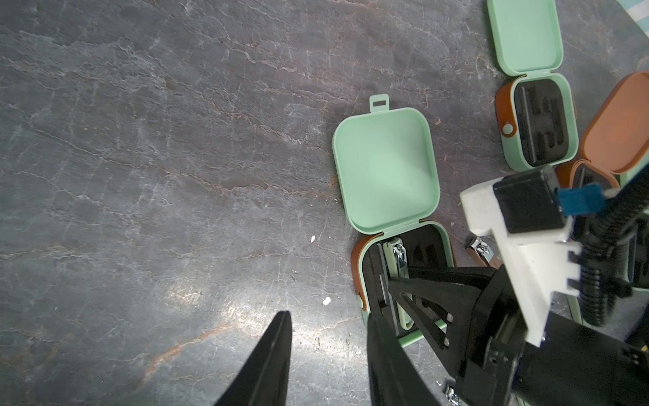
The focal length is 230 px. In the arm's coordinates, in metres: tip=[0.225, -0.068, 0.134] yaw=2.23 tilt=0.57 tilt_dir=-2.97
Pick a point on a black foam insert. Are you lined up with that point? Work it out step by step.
Black foam insert: pixel (537, 95)
Spot straight below the gripper: (289, 258)
Offset right in the picture ≈ 0.313 m
Offset up in the picture ≈ 0.176 m
Picture right, in the arm's axes = (cos(yaw), sin(yaw)) = (cos(2.23), sin(2.23)) = (-0.612, 0.790)
Picture up, in the arm's axes = (-sin(yaw), cos(yaw)) = (-0.790, -0.612)
Move = offset right × picture right + offset up × picture up = 0.313 × (-0.612, 0.790) + 0.176 × (-0.790, -0.612) = (-0.331, 0.140) m
New position = tip + move = (0.225, -0.068) + (-0.331, 0.140) = (-0.106, 0.072) m
Length of the move = √((-0.331)² + 0.140²) = 0.359 m
Lined up (within 0.02 m)? 0.359 ≥ 0.02, so no
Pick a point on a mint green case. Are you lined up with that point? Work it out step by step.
Mint green case: pixel (382, 144)
Spot straight below the gripper: (289, 258)
Offset right in the picture ≈ 0.092 m
Offset up in the picture ≈ 0.104 m
Picture right, in the arm's axes = (cos(yaw), sin(yaw)) = (cos(2.23), sin(2.23)) = (-0.612, 0.790)
Picture up, in the arm's axes = (-sin(yaw), cos(yaw)) = (-0.790, -0.612)
Move = offset right × picture right + offset up × picture up = 0.092 × (-0.612, 0.790) + 0.104 × (-0.790, -0.612) = (-0.138, 0.009) m
New position = tip + move = (0.225, -0.068) + (-0.138, 0.009) = (0.087, -0.059) m
Length of the move = √((-0.138)² + 0.009²) = 0.138 m
Lined up (within 0.02 m)? 0.138 ≥ 0.02, so no
